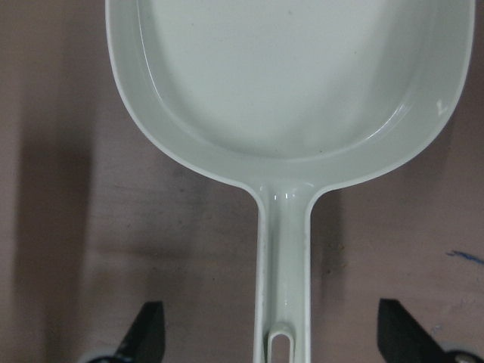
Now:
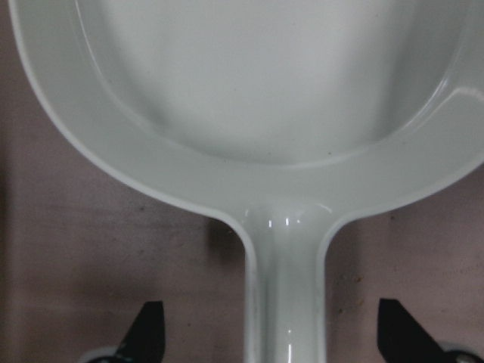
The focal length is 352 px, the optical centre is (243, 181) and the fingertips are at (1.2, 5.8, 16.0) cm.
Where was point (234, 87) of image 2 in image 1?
[251, 102]
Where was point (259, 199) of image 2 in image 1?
[269, 179]
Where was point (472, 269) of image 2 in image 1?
[430, 241]
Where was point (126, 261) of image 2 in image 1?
[169, 229]
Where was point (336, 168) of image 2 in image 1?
[325, 161]
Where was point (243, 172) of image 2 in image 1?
[257, 163]
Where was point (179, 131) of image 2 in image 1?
[211, 133]
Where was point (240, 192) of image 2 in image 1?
[255, 175]
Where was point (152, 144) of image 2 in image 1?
[193, 141]
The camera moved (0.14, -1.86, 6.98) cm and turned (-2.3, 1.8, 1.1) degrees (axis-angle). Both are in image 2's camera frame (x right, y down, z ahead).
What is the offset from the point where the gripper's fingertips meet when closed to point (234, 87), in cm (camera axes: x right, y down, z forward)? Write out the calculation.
In image 1: (251, 102)
Lens distortion: small
Corrected for the turn = (251, 102) rotated by (2.3, -1.8, -1.1) degrees = (238, 87)
Parallax in x = 238 - 234 = 4 px, too small to triangulate
Depth ≈ 18.6 cm
Right of the camera = (x - centre x) · depth / focal length = (234 - 243) · 18.6 / 352 = -0.5 cm
Down from the camera = (y - centre y) · depth / focal length = (87 - 181) · 18.6 / 352 = -5.0 cm
From the fingertips = (right, down, depth) - fingertips = (-0.5, -5.0, 18.6) - (1.2, 5.8, 16.0) = (-1.7, -10.8, 2.6) cm
Between the fingers? no
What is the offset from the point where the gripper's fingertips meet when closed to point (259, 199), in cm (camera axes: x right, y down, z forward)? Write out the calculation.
In image 1: (269, 179)
Lens distortion: small
Corrected for the turn = (269, 179) rotated by (2.3, -1.8, -1.1) degrees = (258, 164)
Parallax in y = 164 - 199 = -35 px
Pixels from centre = 164 - 181 = -17 px
Depth = (focal length · move down - pixels from centre · move ahead) / parallax = (352 · (-1.86) - (-17) · 6.98) / (-35) = (-654.72 - (-118.66)) / (-35) = -536.06 / (-35) = 15.3 cm
Right of the camera = (x - centre x) · depth / focal length = (259 - 243) · 15.3 / 352 = 0.7 cm
Down from the camera = (y - centre y) · depth / focal length = (199 - 181) · 15.3 / 352 = 0.8 cm
From the fingertips = (right, down, depth) - fingertips = (0.7, 0.8, 15.3) - (1.2, 5.8, 16.0) = (-0.5, -5.0, -0.7) cm
Between the fingers? no
